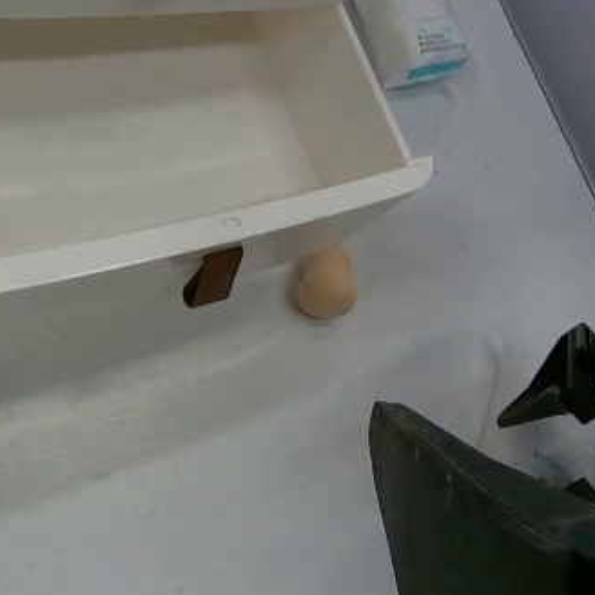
Prompt: how far left-right is the drawer at <77, 156> relative to the hand
Response: Left 5.9 cm

Prompt: How far is it, along the gripper's heading, from the fingertips to the drawer at <77, 156>?
Response: 22.0 cm

